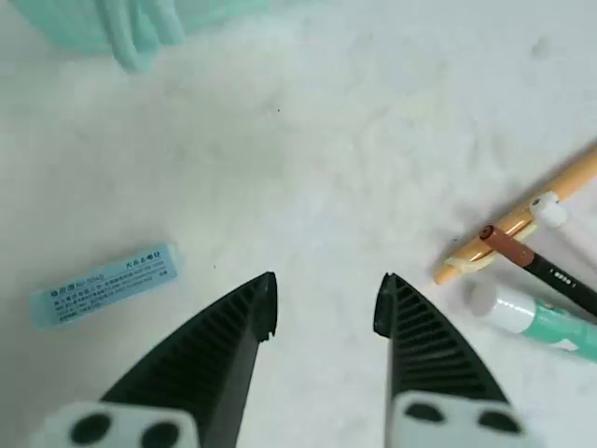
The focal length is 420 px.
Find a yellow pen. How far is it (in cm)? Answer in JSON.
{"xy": [523, 219], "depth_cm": 21.0}
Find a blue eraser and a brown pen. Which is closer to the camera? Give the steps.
Blue eraser: at (104, 285), depth ≈ 17.6 cm
Brown pen: at (546, 271), depth ≈ 20.0 cm
Compare the depths: 17.6 < 20.0
Closer to the camera: blue eraser
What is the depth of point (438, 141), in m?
0.217
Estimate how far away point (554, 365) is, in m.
0.217
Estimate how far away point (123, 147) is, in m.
0.192
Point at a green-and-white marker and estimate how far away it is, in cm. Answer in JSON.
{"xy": [546, 326], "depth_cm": 19.6}
